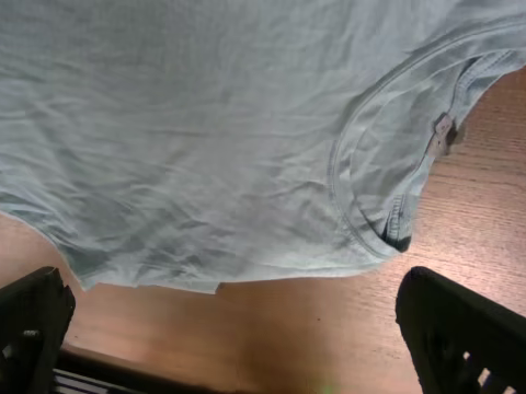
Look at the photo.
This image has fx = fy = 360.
the T-shirt at <205, 135> distance from viewpoint ... 30 cm.
the T-shirt at <205, 135> left/right of gripper ... Left.
